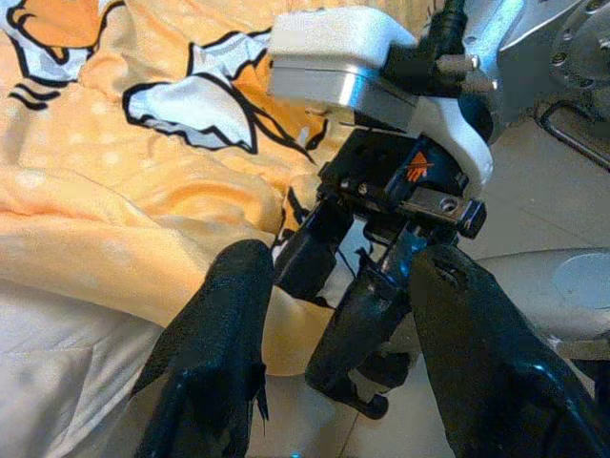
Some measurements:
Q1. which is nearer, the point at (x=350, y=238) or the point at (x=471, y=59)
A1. The point at (x=471, y=59), it seems.

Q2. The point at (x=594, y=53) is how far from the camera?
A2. Close to 16.5 cm.

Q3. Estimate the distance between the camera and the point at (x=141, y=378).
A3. 6.3 cm.

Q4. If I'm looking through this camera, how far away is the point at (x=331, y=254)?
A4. It's roughly 19.6 cm from the lens.

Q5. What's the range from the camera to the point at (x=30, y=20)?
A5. About 35.4 cm.

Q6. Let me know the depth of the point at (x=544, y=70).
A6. Its depth is about 17.9 cm.

